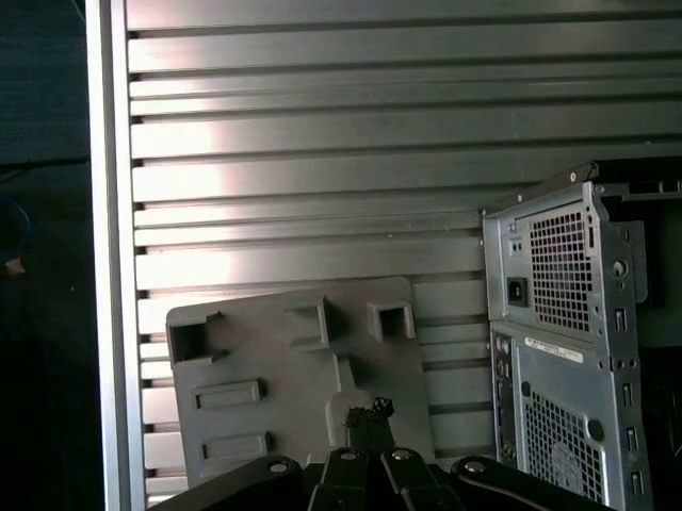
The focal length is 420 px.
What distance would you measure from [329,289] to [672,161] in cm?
25.3

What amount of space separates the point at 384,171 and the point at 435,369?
0.185 meters

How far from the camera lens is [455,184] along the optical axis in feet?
1.260

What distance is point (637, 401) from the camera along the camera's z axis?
0.213 metres

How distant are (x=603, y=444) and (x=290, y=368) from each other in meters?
0.236

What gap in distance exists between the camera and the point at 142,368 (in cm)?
37.5

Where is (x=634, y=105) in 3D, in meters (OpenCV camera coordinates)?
(0.273, -0.144, 0.387)

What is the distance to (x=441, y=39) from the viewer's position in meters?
0.386

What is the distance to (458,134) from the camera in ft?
1.265

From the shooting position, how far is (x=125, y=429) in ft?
1.236

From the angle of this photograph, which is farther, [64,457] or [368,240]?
[64,457]

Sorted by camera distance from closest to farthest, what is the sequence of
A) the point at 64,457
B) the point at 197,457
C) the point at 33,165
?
the point at 197,457 → the point at 33,165 → the point at 64,457

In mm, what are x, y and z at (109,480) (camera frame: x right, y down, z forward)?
(-204, 195, 370)

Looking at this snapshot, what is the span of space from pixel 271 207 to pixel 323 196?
0.158ft

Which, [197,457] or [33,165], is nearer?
[197,457]

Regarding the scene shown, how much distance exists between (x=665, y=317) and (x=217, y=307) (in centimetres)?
31.9

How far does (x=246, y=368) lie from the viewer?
0.369m

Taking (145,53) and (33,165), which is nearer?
(145,53)

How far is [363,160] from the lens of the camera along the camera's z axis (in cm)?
38.3

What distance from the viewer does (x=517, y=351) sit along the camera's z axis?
318mm

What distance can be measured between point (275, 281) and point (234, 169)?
4.24 inches

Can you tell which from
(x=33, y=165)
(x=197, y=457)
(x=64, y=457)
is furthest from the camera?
(x=64, y=457)

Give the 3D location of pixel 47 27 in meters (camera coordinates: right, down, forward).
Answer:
(-0.870, -0.698, 1.244)
